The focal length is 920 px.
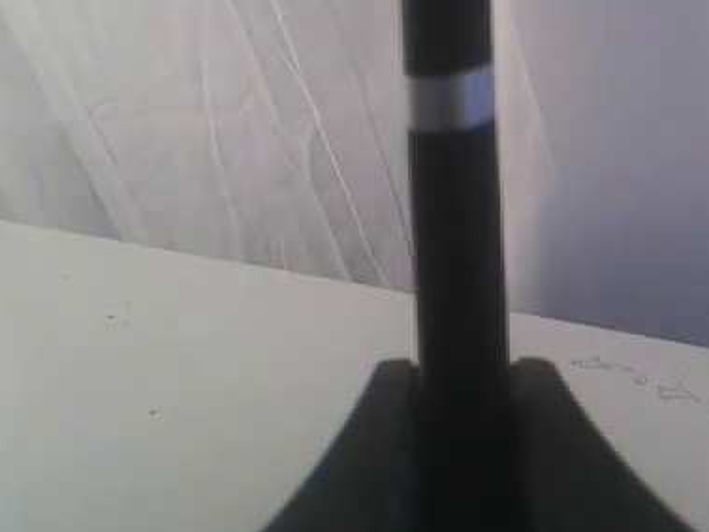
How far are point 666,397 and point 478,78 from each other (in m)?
0.392

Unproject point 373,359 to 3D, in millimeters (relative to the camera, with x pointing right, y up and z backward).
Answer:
(11, -55, -551)

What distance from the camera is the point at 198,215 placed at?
3.015 ft

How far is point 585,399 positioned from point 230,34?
41.5 centimetres

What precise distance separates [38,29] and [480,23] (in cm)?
91.0

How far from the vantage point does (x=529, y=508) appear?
3.60 inches

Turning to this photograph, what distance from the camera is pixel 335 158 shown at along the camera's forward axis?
725 mm

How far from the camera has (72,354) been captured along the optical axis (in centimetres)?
66.8

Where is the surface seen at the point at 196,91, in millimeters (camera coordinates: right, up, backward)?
(-134, 149, -798)

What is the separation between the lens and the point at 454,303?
0.096 metres

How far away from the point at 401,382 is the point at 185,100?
741 millimetres

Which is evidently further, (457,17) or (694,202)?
(694,202)

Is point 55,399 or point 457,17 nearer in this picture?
point 457,17

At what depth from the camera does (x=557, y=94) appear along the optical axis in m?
0.525

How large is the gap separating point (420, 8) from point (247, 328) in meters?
0.546

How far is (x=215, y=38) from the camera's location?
738mm

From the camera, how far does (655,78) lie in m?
0.479

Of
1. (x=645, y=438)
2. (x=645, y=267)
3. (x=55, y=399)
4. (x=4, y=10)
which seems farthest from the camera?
(x=4, y=10)

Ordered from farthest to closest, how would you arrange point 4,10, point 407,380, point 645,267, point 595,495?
point 4,10
point 645,267
point 407,380
point 595,495

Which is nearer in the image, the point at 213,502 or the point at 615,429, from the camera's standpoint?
the point at 615,429

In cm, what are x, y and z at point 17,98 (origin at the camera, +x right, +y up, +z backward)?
(-36.0, 18.2, -103.4)

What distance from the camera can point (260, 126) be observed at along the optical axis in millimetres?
766

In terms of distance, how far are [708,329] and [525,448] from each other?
500mm
